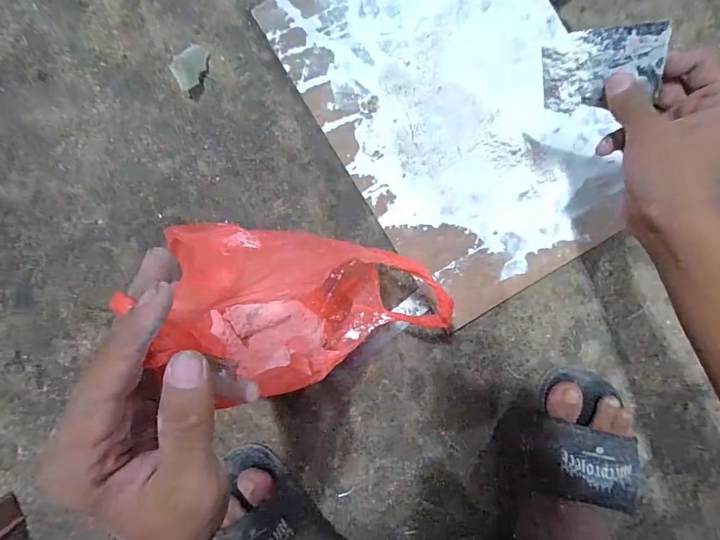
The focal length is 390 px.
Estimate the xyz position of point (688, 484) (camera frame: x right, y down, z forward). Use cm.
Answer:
(37.9, 24.7, 44.4)

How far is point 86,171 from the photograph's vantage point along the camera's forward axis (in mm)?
441

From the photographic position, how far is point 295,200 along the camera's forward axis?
43.8 centimetres

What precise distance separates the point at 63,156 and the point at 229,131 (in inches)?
7.68

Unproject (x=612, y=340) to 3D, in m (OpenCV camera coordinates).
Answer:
(0.286, 0.080, 0.436)

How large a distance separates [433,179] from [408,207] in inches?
1.60

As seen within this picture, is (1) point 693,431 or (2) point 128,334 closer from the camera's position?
(2) point 128,334

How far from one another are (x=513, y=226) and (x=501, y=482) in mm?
294

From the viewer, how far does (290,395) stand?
0.447m

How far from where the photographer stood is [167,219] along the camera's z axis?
44.2 cm

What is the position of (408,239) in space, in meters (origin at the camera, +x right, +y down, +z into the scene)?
(0.054, -0.034, 0.429)

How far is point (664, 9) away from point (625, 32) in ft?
0.749

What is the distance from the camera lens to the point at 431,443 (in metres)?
0.451

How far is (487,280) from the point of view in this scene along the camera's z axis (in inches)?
16.91

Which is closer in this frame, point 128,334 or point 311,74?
point 128,334

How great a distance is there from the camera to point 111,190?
0.442 m

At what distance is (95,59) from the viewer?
0.445m

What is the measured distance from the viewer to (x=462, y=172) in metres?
0.423

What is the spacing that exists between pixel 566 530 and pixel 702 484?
6.99 inches

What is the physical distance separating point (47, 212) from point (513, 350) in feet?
1.841

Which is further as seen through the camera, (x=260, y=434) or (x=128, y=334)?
(x=260, y=434)
